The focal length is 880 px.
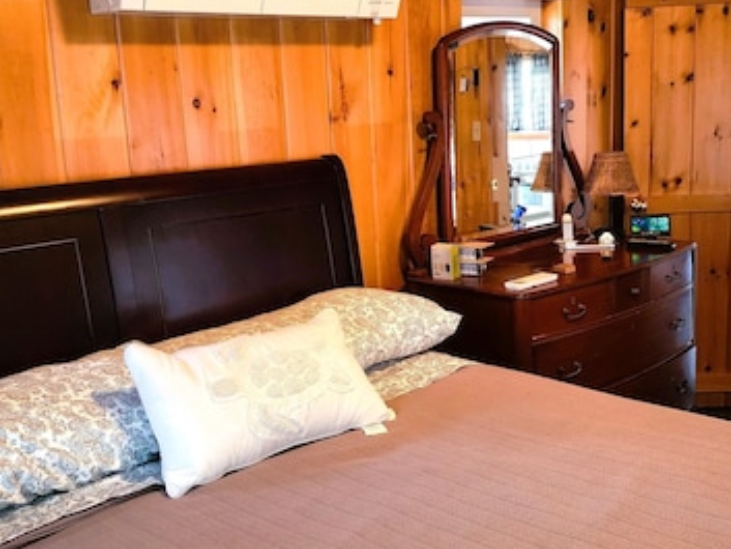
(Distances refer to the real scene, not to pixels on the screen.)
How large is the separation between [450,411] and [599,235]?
1702 millimetres

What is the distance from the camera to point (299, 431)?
1.87 metres

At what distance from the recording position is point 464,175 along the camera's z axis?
123 inches

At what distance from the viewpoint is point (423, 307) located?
2439mm

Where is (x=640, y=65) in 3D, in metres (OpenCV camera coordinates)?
(1.14, -0.86, 3.61)

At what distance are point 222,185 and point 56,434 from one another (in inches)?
37.2

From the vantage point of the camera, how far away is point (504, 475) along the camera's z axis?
1.69 metres

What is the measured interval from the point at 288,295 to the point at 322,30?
0.84 metres

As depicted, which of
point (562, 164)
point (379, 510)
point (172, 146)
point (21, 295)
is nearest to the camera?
point (379, 510)

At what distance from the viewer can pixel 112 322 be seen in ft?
7.08

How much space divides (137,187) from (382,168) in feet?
3.14

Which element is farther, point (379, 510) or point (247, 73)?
point (247, 73)

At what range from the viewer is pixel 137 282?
2.20m

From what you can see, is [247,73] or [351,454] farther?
[247,73]

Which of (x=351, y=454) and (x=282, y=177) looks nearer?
(x=351, y=454)

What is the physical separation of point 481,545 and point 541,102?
2196 mm

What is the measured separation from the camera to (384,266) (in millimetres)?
2980

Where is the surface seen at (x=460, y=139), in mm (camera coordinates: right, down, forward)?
(335, -474, 3079)

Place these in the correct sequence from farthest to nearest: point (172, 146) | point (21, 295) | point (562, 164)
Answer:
point (562, 164), point (172, 146), point (21, 295)

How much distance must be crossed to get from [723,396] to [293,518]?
278 cm

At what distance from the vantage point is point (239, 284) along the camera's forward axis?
242 cm

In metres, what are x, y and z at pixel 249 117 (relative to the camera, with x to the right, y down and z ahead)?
(-0.34, -0.46, 2.56)

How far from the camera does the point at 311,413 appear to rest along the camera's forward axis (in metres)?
1.88
